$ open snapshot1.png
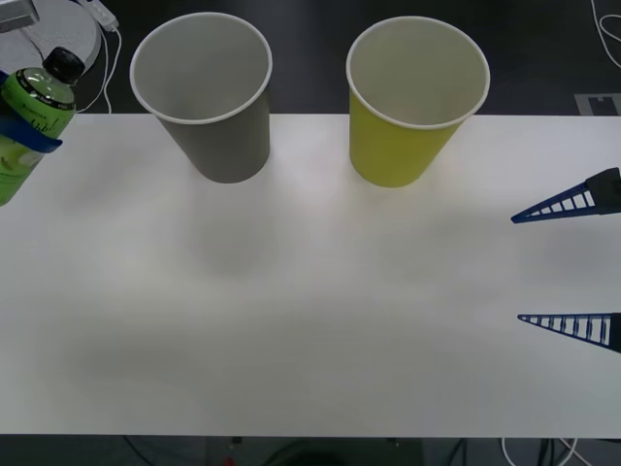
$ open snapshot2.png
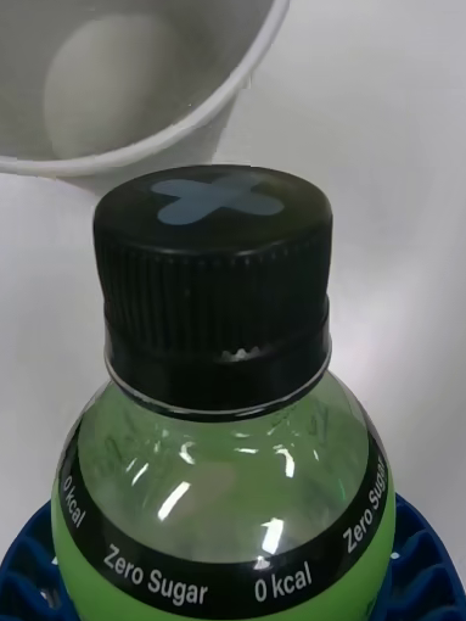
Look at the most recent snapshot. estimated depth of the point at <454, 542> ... 44.1 cm.
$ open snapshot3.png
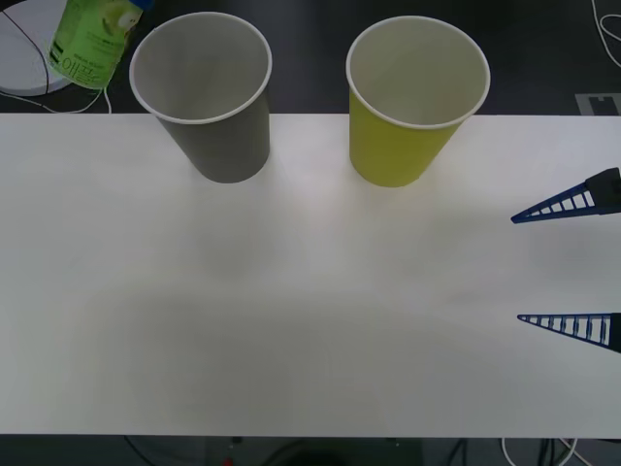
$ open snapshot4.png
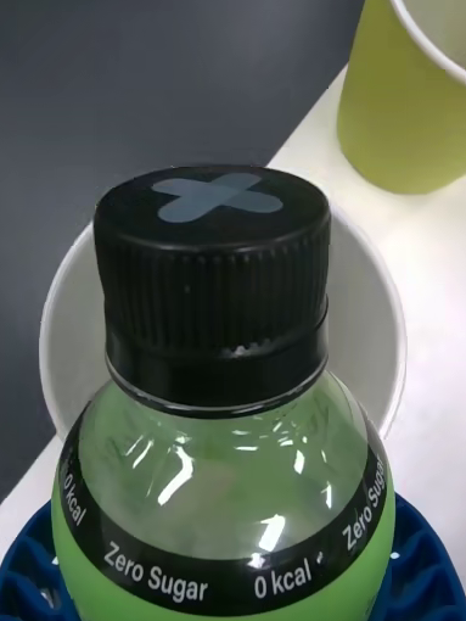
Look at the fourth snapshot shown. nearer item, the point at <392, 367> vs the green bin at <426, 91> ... The point at <392, 367>.
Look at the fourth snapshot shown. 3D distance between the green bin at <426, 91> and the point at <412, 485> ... 36.6 cm.
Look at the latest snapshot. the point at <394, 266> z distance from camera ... 51.2 cm.
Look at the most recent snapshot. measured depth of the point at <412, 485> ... 48.2 cm.
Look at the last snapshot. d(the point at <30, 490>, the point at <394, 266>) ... 44.3 cm.
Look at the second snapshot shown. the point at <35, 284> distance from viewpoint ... 42.2 cm.
